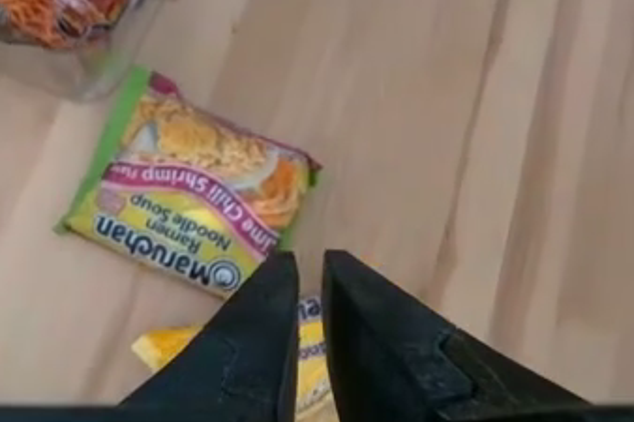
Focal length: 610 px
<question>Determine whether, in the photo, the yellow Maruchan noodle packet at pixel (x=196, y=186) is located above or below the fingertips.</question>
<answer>above</answer>
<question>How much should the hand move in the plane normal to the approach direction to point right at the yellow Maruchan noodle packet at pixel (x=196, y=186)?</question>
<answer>left: 49 mm; down: 84 mm</answer>
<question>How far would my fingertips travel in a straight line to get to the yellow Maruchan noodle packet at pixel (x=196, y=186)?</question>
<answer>~276 mm</answer>
